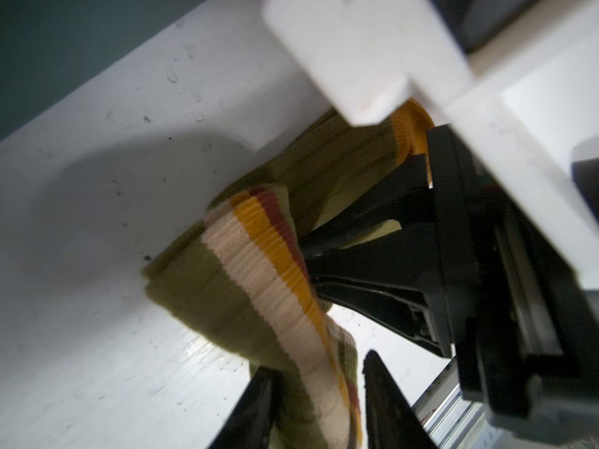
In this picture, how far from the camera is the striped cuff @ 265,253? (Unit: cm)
7.7
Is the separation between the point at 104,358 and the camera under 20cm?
Yes.
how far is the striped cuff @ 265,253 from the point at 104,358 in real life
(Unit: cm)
9.9
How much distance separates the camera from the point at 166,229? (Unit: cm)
11.8
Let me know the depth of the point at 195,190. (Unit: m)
0.119
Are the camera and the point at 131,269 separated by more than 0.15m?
No.
